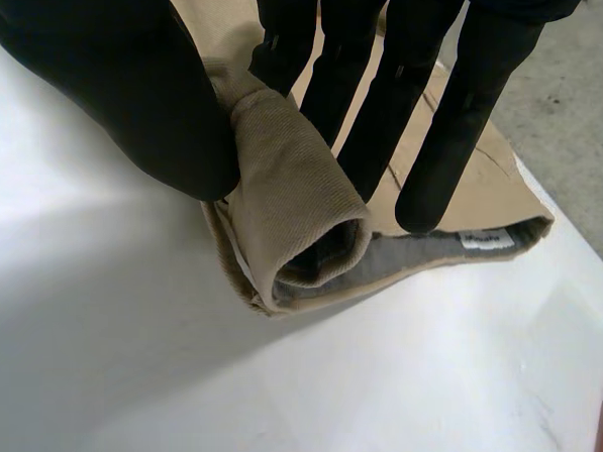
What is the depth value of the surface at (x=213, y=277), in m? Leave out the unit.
0.162
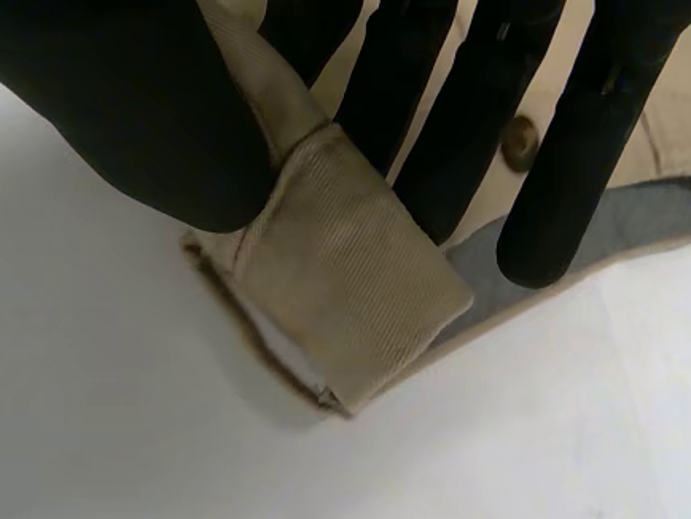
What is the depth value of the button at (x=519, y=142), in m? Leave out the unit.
0.222
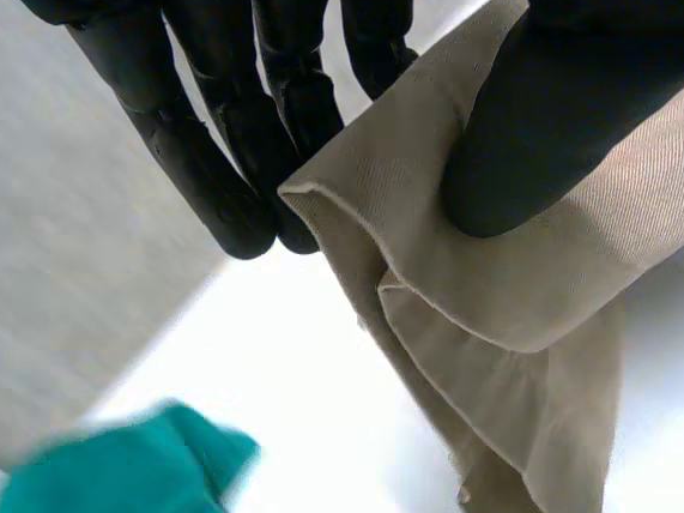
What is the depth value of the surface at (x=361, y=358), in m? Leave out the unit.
0.431
